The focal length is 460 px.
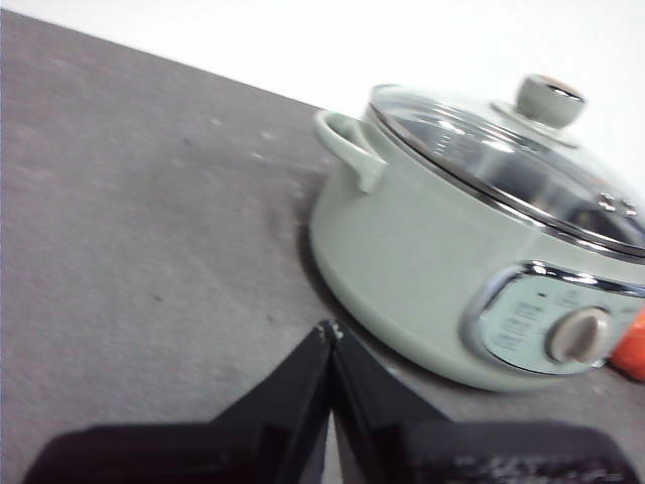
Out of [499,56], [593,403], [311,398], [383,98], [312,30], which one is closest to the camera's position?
[311,398]

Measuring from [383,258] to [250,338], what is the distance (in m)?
0.099

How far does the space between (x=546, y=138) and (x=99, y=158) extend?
35.6cm

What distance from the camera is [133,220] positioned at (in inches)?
13.57

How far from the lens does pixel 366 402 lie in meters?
0.085

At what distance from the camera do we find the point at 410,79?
0.798 m

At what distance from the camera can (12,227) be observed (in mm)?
293

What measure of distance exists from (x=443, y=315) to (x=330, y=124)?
0.155 metres

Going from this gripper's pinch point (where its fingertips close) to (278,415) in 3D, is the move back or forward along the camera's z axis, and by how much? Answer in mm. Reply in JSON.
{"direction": "back", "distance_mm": 52}

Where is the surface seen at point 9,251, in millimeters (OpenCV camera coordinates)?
(-193, 5, 277)

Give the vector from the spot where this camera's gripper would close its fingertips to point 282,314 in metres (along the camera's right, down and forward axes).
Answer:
(-0.033, 0.023, 0.187)

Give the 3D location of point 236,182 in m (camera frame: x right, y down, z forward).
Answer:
(-0.093, -0.060, 0.454)

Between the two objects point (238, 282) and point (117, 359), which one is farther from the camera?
point (238, 282)

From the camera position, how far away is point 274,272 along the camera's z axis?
0.356m

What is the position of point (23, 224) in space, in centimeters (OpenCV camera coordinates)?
(-20.0, -1.2, 30.0)

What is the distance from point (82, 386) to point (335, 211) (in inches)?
7.38

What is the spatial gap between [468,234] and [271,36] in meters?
0.578

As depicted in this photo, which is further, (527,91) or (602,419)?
(602,419)

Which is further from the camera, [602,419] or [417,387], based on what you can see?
[602,419]

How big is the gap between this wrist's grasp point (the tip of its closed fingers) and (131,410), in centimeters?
14.4

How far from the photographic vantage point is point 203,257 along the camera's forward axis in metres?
0.339

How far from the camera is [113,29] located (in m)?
0.658

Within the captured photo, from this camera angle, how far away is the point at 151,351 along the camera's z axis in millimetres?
256

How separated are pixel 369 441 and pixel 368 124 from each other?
0.854ft

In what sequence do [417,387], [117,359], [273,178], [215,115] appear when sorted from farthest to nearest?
[215,115]
[273,178]
[417,387]
[117,359]

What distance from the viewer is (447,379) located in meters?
0.326

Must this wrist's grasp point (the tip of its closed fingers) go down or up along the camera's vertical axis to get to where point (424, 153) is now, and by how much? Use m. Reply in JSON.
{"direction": "up", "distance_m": 0.079}
